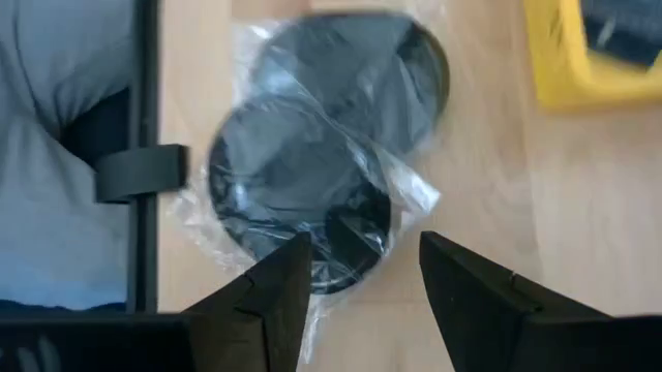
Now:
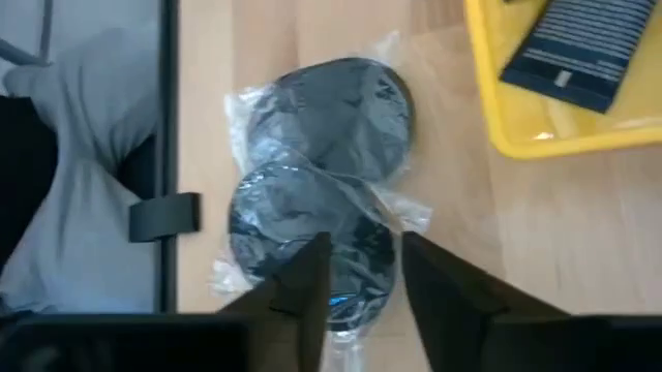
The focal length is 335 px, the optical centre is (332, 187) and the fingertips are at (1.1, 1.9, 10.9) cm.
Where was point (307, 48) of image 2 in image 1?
out of view
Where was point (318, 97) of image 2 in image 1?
[339, 45]
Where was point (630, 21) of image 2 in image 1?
out of view
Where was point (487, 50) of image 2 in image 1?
out of view
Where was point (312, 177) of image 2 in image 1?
[320, 124]
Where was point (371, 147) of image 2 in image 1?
[395, 117]
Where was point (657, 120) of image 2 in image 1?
out of view
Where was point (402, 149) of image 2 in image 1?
[429, 122]
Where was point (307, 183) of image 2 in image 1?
[312, 130]
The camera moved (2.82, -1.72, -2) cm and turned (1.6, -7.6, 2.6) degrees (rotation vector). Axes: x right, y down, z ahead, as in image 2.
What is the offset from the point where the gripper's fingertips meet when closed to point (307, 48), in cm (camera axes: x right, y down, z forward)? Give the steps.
Same point in image 1: out of view, so can't triangulate
Depth by eye ~ 19.6 cm
Right of the camera = (x - centre x) * depth / focal length = (307 - 332) * 19.6 / 335 = -1.5 cm
Down from the camera = (y - centre y) * depth / focal length = (48 - 187) * 19.6 / 335 = -8.1 cm
From the fingertips = (right, down, depth) - fingertips = (-1.5, -8.1, 19.6) - (1.1, 1.9, 10.9) = (-2.6, -10.0, 8.7) cm
Between the fingers? no
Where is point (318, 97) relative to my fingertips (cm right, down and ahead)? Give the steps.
Same point in image 1: (339, 45)
Lens distortion: small
With the camera's turn undone = (339, 45) rotated by (-1.6, 7.6, -2.6) degrees = (377, 53)
Parallax in x = 377 - 318 = 59 px
Pixels from centre = 377 - 332 = 45 px
Depth = (focal length * move right - pixels from centre * move ahead) / parallax = (335 * 2.82 - 45 * (-2)) / 59 = (944.7 - (-90)) / 59 = 1034.7 / 59 = 17.5 cm
Right of the camera = (x - centre x) * depth / focal length = (318 - 332) * 17.5 / 335 = -0.7 cm
Down from the camera = (y - centre y) * depth / focal length = (97 - 187) * 17.5 / 335 = -4.7 cm
From the fingertips = (right, down, depth) - fingertips = (-0.7, -4.7, 17.5) - (1.1, 1.9, 10.9) = (-1.8, -6.6, 6.6) cm
Between the fingers? no
